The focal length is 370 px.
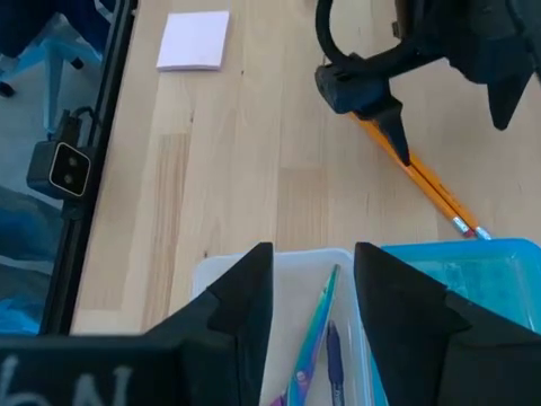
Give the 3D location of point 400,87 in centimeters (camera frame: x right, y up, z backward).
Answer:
(13.1, 11.6, -36.4)

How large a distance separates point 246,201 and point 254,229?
0.03m

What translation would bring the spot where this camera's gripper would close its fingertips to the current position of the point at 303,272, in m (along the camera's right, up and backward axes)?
(0.017, -0.041, -0.208)

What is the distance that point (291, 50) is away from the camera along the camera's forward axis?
0.40 metres

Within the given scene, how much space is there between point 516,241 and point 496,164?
0.267ft

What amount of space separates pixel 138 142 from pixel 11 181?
123.1cm

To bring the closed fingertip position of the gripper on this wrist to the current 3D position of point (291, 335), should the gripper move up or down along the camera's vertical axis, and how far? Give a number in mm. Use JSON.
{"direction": "down", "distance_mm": 90}

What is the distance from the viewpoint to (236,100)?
0.39 metres

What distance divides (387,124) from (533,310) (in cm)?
18.3

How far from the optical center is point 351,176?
0.34 metres

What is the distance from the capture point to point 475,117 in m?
0.34

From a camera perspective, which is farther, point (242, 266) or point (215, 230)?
point (215, 230)

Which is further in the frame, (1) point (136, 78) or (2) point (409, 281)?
(1) point (136, 78)

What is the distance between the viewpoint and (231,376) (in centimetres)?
6.3

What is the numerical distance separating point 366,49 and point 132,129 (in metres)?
0.26

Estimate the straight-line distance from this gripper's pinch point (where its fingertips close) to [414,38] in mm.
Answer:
198

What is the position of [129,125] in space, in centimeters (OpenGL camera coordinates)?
(-15.3, 8.3, -39.9)

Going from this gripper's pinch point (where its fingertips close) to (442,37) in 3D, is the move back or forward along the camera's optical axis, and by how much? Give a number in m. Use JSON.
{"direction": "forward", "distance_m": 0.117}

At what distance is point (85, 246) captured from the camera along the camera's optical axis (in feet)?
1.19

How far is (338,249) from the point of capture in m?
0.32

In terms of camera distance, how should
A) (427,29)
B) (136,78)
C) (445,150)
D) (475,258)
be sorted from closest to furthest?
(427,29), (475,258), (445,150), (136,78)

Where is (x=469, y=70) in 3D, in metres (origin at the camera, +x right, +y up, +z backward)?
(0.117, 0.078, -0.212)

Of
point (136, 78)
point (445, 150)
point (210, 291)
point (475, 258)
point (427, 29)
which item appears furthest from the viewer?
point (136, 78)

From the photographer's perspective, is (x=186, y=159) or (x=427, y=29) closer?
(x=427, y=29)

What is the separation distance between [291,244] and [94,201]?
0.21 metres

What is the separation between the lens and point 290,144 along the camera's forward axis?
362 millimetres

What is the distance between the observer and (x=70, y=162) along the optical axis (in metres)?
0.35
